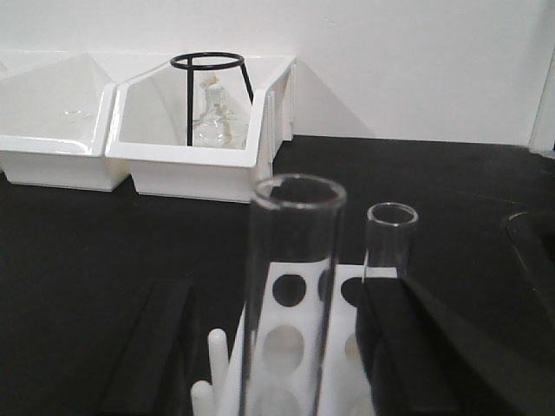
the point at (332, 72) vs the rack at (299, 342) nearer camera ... the rack at (299, 342)
